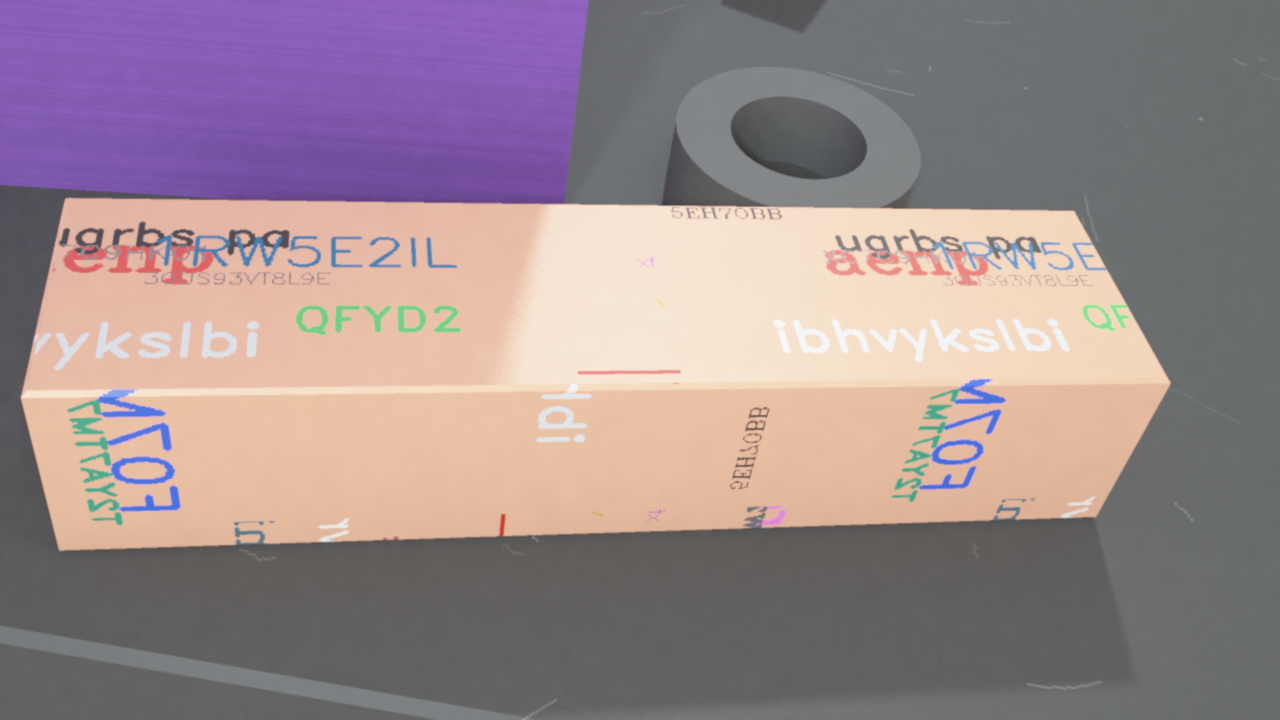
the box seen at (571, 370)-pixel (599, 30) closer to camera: The box seen at (571, 370).
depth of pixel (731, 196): 12.2 in.
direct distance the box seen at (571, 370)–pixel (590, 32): 6.8 in.
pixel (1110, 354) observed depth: 10.0 in.
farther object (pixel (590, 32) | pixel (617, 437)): Pixel (590, 32).
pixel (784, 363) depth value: 9.5 in.
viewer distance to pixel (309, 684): 9.1 in.
